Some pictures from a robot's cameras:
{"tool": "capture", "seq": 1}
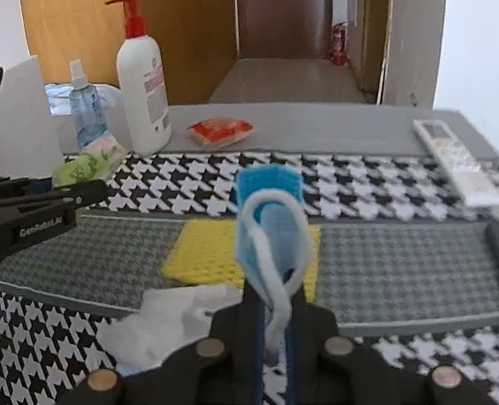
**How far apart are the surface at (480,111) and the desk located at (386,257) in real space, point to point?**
They're about 1.296 metres apart.

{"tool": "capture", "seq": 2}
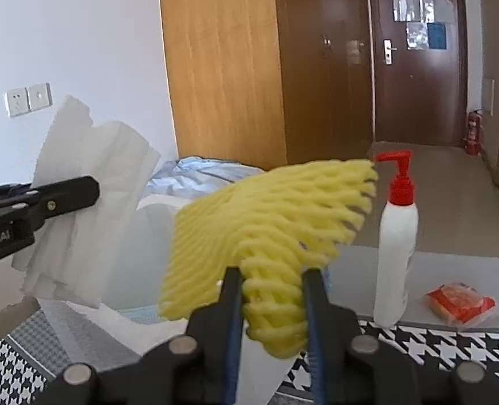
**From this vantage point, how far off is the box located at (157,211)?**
It's about 0.361 metres away.

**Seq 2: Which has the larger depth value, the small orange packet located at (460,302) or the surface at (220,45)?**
The surface at (220,45), it's more distant.

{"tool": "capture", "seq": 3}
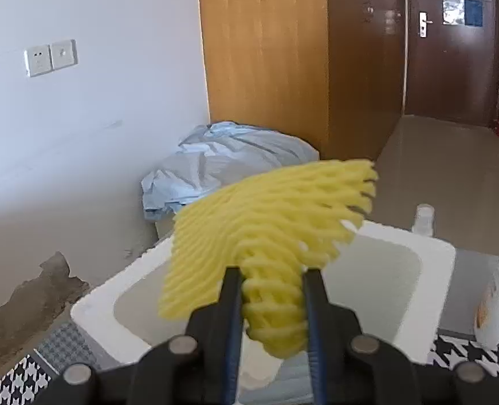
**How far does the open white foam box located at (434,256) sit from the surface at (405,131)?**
Best guess: 3.180 metres.

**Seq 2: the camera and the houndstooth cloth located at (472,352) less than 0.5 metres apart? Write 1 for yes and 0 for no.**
1

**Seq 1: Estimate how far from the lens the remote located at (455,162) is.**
The remote located at (455,162) sits about 0.342 metres away.

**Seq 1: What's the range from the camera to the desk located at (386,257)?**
It's 0.268 metres away.

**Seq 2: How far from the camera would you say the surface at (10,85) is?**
Looks like 0.917 metres.

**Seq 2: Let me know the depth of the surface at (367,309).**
I'd estimate 0.399 metres.

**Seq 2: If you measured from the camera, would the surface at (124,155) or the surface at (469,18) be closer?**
That would be the surface at (124,155).

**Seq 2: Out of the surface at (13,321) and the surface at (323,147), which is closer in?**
The nearer one is the surface at (13,321).

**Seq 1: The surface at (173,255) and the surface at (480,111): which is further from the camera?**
The surface at (480,111) is more distant.

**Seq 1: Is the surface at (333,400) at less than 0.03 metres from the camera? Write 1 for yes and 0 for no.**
0

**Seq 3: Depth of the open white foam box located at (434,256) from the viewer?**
0.197 metres, roughly.

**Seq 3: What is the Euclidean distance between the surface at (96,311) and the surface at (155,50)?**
Somewhere around 1.284 metres.

